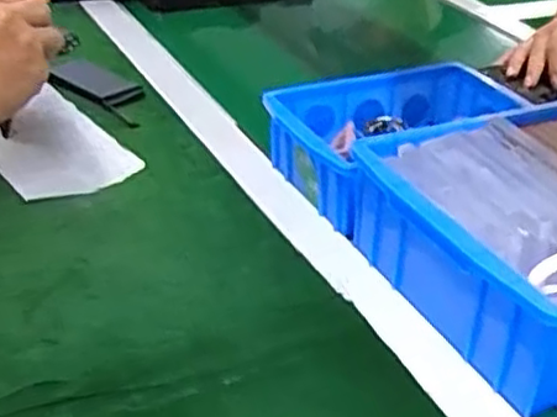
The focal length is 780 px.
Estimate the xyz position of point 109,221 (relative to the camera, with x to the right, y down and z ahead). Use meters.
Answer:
(-0.123, 0.011, 0.588)

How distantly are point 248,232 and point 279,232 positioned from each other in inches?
0.90

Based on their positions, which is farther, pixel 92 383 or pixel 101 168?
pixel 101 168

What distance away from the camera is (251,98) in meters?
1.236

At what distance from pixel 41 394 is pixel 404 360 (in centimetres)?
20.7

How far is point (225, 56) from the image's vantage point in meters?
1.130

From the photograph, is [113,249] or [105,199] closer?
[113,249]

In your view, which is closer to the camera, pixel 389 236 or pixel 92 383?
pixel 92 383

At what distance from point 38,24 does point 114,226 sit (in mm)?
162

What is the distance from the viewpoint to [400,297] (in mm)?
513

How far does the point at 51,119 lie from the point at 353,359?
0.402 metres

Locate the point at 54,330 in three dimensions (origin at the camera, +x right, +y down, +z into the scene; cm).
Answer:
(-13.2, 7.4, 47.4)

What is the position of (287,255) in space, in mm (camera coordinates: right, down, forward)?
(7, 35, 556)

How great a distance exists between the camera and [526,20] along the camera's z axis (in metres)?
1.023

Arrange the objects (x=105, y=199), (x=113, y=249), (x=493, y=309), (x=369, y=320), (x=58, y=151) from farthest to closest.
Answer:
(x=58, y=151)
(x=105, y=199)
(x=113, y=249)
(x=369, y=320)
(x=493, y=309)

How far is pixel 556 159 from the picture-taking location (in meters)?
0.518

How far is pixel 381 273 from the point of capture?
53.6cm

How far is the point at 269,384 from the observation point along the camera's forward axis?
43.4 centimetres

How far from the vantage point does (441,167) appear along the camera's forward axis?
503 millimetres

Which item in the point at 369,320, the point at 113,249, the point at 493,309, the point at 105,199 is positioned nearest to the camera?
the point at 493,309

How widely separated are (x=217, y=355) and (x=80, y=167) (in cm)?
26.0

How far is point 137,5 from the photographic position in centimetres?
98.5

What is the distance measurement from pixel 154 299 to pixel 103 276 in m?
0.043
